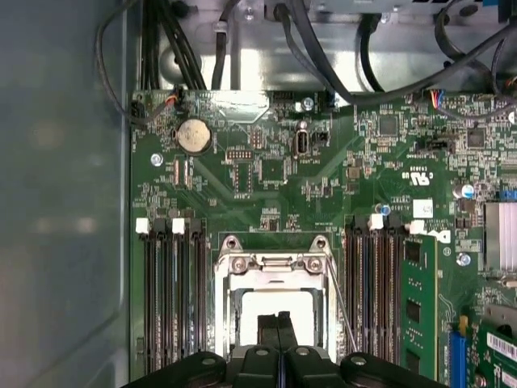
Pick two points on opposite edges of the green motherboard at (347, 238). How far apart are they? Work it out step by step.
Actual size ≈ 22.7 cm
Edges: (131, 235), (496, 241)
Size in the image = √((496 - 131)² + (241 - 235)²) = 365 px
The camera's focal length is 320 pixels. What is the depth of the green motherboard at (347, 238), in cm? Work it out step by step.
Distance = focal length × actual size / size in the image = 320 × 22.7 / 365 = 19.9 cm
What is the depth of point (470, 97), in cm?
20.6
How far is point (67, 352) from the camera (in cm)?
13.4
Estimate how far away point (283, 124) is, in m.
0.202
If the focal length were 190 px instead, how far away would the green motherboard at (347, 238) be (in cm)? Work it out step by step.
Distance = focal length × actual size / size in the image = 190 × 22.7 / 365 = 11.8 cm
